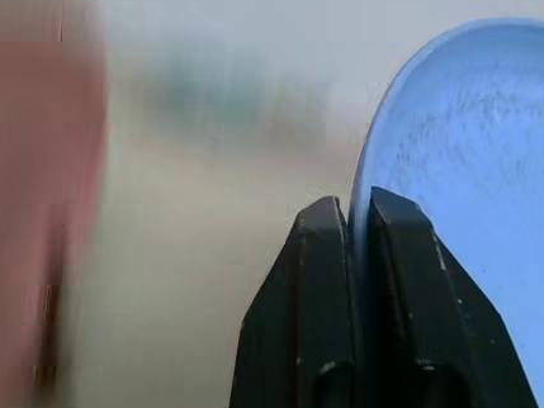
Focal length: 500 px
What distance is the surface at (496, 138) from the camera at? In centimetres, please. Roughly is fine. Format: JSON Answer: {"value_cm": 14}
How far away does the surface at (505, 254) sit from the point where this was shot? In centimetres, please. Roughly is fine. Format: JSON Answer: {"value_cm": 13}
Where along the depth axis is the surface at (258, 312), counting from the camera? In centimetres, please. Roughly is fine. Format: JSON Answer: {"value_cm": 7}
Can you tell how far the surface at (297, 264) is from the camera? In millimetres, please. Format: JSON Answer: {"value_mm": 73}
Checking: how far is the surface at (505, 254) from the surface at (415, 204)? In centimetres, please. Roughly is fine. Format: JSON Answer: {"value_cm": 6}
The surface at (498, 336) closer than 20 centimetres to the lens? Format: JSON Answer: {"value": true}
